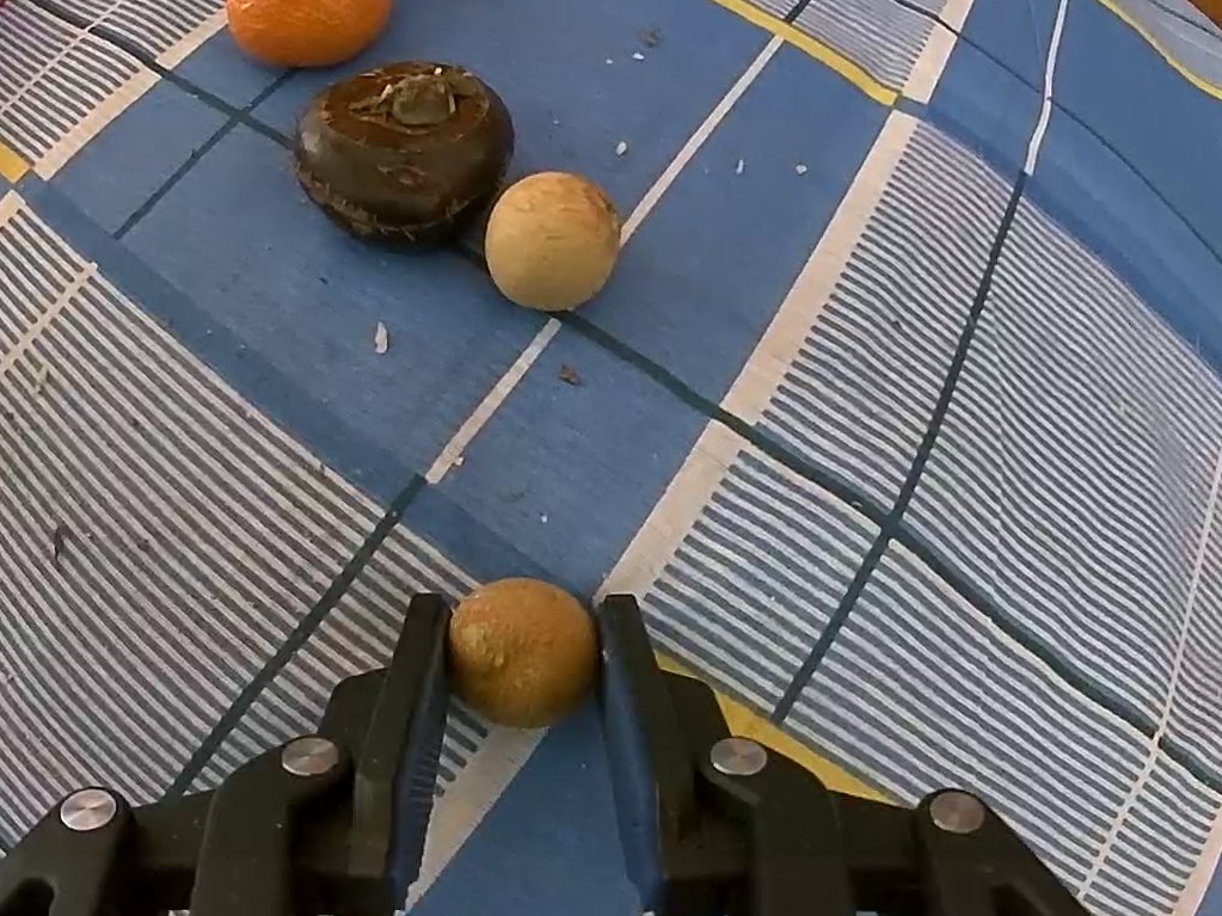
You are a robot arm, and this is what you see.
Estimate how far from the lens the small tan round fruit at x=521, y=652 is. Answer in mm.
Around 108 mm

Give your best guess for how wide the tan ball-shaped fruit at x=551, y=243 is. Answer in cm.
Around 2.5 cm

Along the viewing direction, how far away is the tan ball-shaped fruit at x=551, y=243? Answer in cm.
Around 12.8 cm

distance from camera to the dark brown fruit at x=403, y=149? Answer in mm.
Around 133 mm

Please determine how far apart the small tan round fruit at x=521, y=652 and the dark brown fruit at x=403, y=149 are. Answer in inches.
Around 3.7 in

